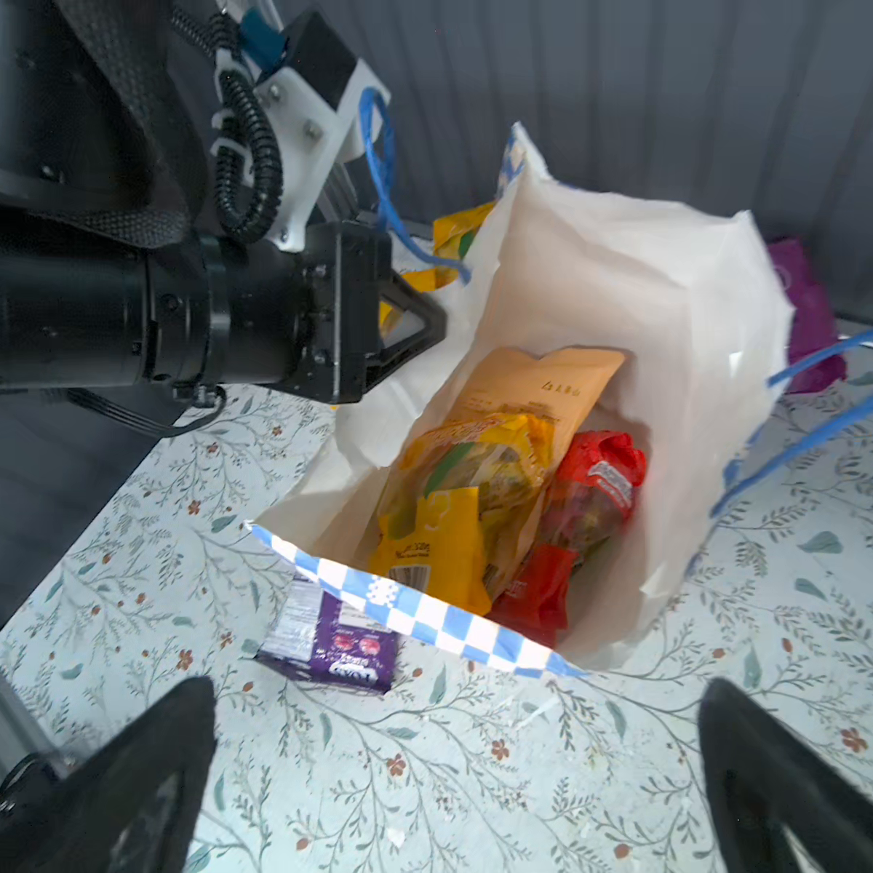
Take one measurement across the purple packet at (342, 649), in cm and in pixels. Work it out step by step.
True size ≈ 11.8 cm
Edges: (276, 617), (393, 674)
Apparent size = √((393 − 276)² + (674 − 617)²) = 130 px
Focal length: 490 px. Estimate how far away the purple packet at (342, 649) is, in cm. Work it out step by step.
Distance from the camera = focal length × true size ÷ apparent size = 490 × 11.8 ÷ 130 = 44.5 cm
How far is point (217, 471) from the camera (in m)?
0.607
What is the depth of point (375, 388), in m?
0.259
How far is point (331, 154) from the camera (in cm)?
20.5
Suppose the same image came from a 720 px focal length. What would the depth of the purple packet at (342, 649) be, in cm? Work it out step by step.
Distance from the camera = focal length × true size ÷ apparent size = 720 × 11.8 ÷ 130 = 65.4 cm
